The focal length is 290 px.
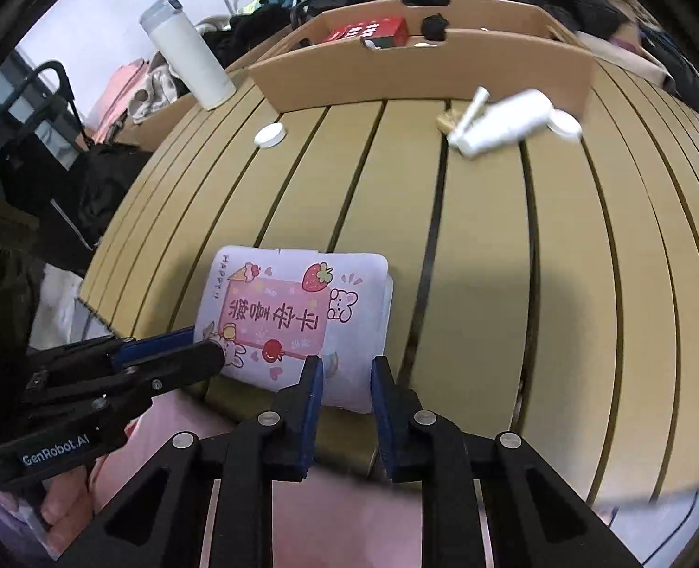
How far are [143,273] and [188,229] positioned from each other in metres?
0.071

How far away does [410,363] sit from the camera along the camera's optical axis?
131 mm

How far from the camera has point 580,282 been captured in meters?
0.118

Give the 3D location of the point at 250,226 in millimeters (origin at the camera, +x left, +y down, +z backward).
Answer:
(75, -43, -205)

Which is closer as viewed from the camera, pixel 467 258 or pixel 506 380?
pixel 506 380

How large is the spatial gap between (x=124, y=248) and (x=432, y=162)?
35.4cm

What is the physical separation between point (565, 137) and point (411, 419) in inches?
9.04

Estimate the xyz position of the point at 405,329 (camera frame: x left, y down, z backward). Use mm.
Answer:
(-28, 22, -139)

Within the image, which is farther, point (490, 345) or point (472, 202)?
point (472, 202)

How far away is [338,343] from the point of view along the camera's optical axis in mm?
125

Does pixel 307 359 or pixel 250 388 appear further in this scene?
pixel 250 388

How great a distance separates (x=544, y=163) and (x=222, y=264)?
0.223 meters

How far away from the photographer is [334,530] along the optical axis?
0.102 m

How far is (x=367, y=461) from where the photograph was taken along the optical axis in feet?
0.383

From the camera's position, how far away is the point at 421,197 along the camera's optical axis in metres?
0.168

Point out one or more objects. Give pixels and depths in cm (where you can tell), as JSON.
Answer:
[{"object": "cardboard box", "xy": [425, 77], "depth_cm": 18.4}, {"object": "red carton", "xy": [370, 29]}, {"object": "small white lid", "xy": [270, 136], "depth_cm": 23.7}, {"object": "tall white flask", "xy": [189, 54]}, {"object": "white squeeze bottle", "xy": [504, 124], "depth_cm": 14.5}, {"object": "slatted table", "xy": [490, 253], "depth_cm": 14.1}]

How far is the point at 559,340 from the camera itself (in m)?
0.112

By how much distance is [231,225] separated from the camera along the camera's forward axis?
21.3 cm
